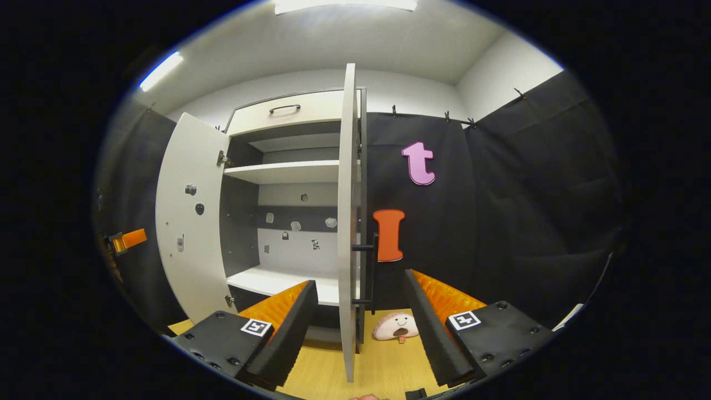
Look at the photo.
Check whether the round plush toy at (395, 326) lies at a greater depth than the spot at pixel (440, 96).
no
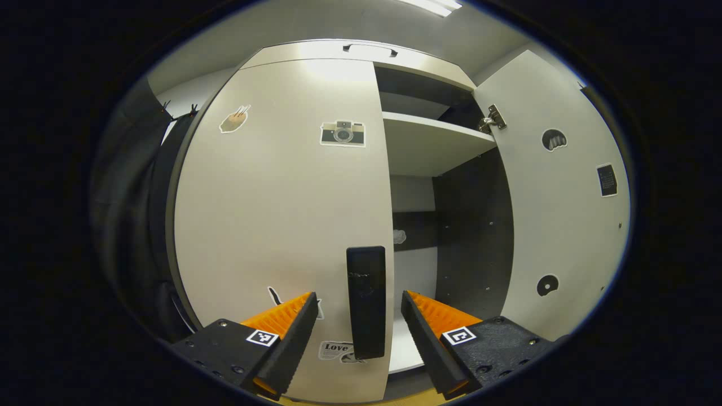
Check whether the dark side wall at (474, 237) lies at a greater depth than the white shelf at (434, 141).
yes
